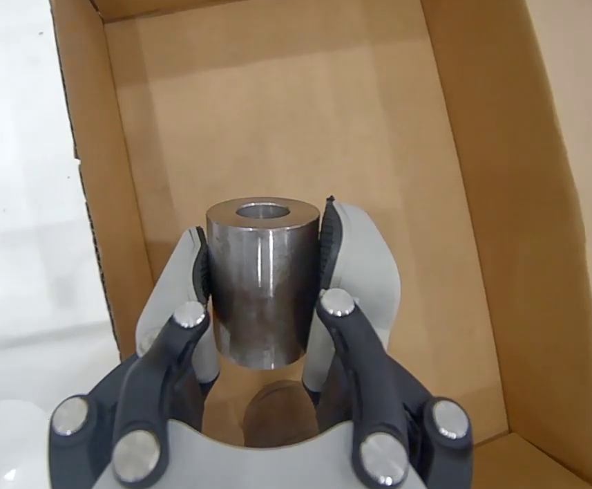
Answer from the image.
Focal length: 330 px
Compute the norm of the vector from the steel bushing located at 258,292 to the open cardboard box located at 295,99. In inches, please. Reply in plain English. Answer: The straight-line distance between the steel bushing located at 258,292 and the open cardboard box located at 295,99 is 5.5 in.
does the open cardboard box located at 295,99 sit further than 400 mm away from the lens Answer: No.
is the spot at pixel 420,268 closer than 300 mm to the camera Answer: Yes.
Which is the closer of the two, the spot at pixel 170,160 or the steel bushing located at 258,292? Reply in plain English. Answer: Comparing the spot at pixel 170,160 and the steel bushing located at 258,292, the smaller distance from the camera belongs to the steel bushing located at 258,292.
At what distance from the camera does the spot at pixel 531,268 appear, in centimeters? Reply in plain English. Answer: Looking through the camera, the spot at pixel 531,268 is about 18.4 cm away.
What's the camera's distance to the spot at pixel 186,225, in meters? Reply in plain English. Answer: Along the camera's viewing axis, the spot at pixel 186,225 is 0.186 m out.
